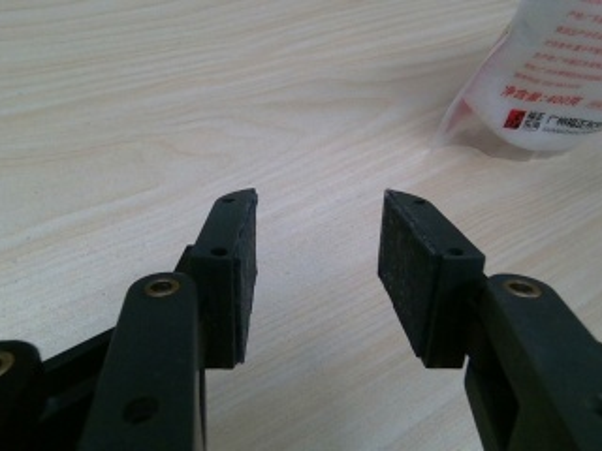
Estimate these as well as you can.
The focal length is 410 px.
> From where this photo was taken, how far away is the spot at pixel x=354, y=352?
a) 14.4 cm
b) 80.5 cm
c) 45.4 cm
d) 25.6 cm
a
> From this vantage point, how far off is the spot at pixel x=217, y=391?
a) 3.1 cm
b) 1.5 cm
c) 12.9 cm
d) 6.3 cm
c
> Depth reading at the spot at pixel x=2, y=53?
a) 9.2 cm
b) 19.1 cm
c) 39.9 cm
b
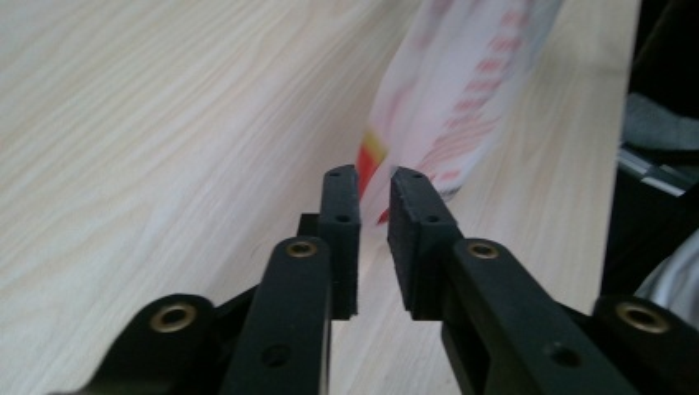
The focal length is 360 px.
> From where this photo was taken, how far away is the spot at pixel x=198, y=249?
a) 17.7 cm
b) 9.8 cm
a
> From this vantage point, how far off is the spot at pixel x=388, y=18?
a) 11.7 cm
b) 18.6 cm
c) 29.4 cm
c
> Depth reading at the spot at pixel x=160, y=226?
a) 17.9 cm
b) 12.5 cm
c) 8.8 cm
a
